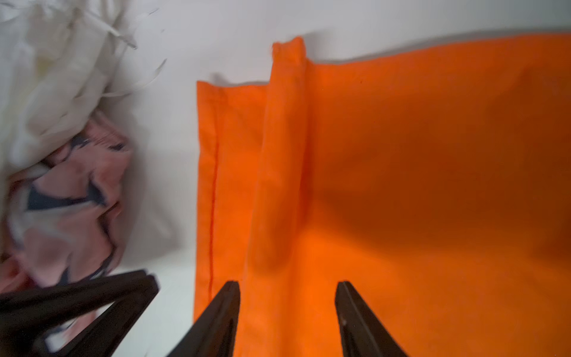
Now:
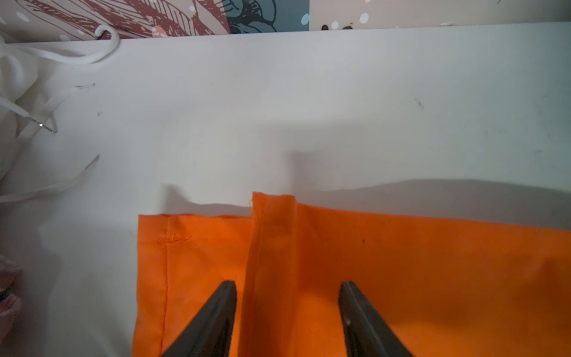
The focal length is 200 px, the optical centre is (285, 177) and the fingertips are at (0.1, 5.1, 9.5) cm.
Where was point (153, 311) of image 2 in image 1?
[209, 148]
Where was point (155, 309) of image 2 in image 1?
[210, 147]
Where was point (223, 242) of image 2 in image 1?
[255, 104]
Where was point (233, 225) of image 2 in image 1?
[262, 90]
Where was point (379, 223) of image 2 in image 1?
[375, 66]
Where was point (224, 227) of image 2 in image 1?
[256, 93]
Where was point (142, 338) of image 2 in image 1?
[203, 164]
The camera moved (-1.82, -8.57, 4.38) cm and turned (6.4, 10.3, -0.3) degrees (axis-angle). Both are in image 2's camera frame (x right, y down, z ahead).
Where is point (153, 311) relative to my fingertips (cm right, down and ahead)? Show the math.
In image 1: (209, 148)
Lens distortion: small, but non-square pixels can throw off triangulation
Depth ≈ 12.5 cm
Right of the camera ≈ -8.3 cm
Down from the camera ≈ 7.9 cm
Offset = (right, down, depth) - fingertips = (-8.3, 7.9, 12.5) - (0.1, 5.1, 9.5) = (-8.4, 2.8, 3.0) cm
Between the fingers? no
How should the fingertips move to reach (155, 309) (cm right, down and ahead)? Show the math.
In image 1: (210, 147)
Lens distortion: small, but non-square pixels can throw off triangulation
Depth ≈ 12.5 cm
Right of the camera ≈ -8.1 cm
Down from the camera ≈ 7.7 cm
Offset = (right, down, depth) - fingertips = (-8.1, 7.7, 12.5) - (0.1, 5.1, 9.5) = (-8.2, 2.6, 3.0) cm
Between the fingers? no
